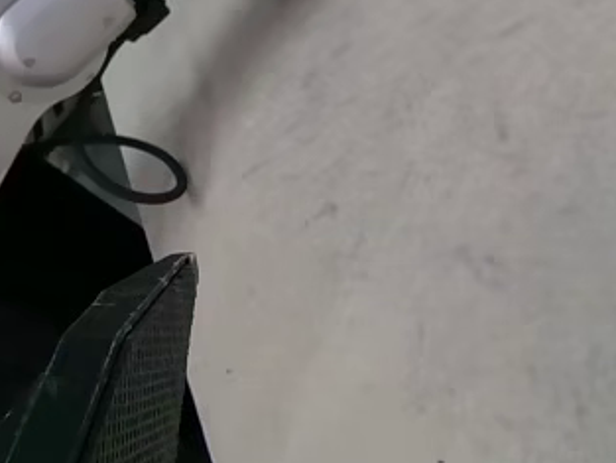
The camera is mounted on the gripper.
Query: what depth is the surface at 132,196 at
Answer in a sentence.
Result: Looking through the camera, the surface at 132,196 is about 35.6 cm away.
Query: the depth at the surface at 170,132? Answer in a sentence.
Result: The surface at 170,132 sits 37.3 cm from the camera.
Query: Can you tell how far the surface at 492,20 is from the camera? Answer in a sentence.
Result: The surface at 492,20 is at a depth of 25.7 cm.
Query: Depth of the surface at 313,60 minus depth of the surface at 418,462? Answer in a sentence.
Result: The offset in depth of the surface at 313,60 relative to the surface at 418,462 is 11.0 cm.
